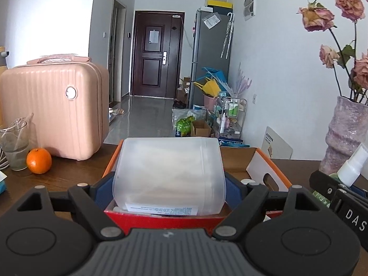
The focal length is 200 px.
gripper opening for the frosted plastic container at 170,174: 8 cm
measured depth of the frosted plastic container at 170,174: 13 cm
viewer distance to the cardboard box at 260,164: 42 cm
